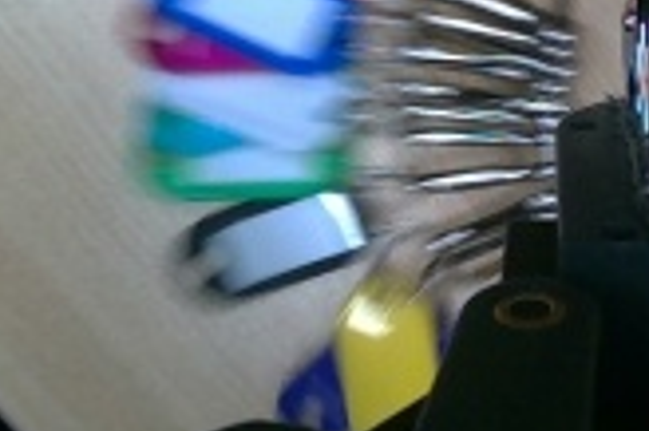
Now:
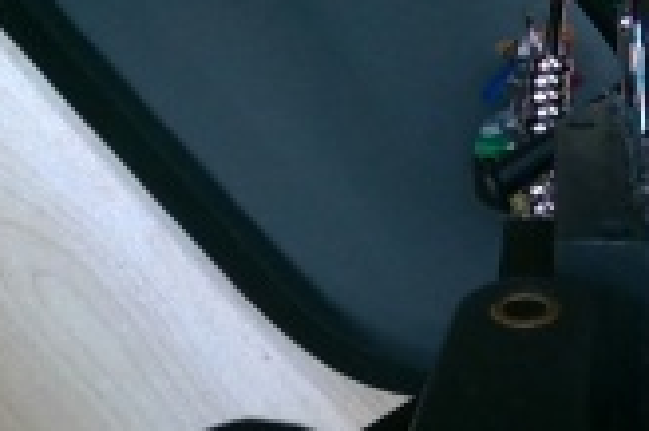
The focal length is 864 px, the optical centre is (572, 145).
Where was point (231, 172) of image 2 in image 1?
out of view
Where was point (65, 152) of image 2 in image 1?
out of view
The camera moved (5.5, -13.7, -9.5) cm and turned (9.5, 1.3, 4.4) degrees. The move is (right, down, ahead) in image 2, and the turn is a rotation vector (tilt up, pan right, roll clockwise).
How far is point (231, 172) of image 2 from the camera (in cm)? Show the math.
In image 1: out of view, so can't triangulate
Depth by eye ≈ 29.2 cm
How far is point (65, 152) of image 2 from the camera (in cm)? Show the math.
In image 1: out of view, so can't triangulate
Depth by eye ≈ 28.8 cm
